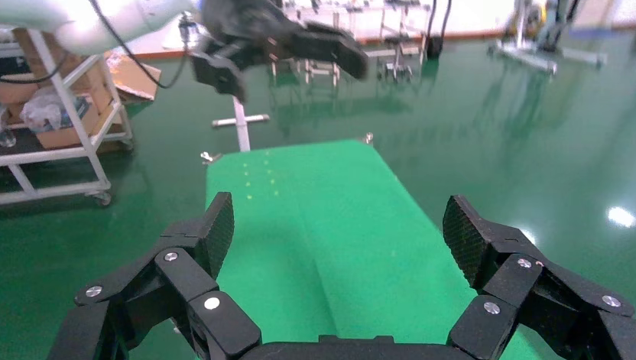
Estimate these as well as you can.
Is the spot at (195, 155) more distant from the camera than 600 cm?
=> no
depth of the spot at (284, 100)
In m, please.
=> 3.622 m
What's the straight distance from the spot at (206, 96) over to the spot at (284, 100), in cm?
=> 83.6 cm
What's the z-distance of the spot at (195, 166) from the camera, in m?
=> 2.411 m
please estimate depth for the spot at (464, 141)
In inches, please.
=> 105.3 in
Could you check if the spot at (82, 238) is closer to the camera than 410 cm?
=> yes
